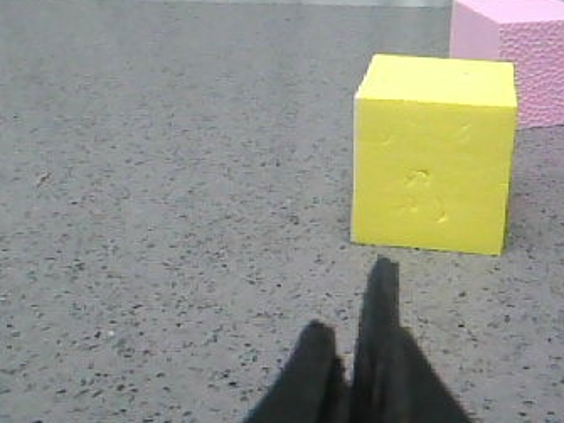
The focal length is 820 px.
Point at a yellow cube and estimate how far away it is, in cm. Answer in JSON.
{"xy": [436, 117], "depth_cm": 30.3}
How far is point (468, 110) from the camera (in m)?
0.300
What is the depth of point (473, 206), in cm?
31.5
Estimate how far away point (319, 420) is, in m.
0.091
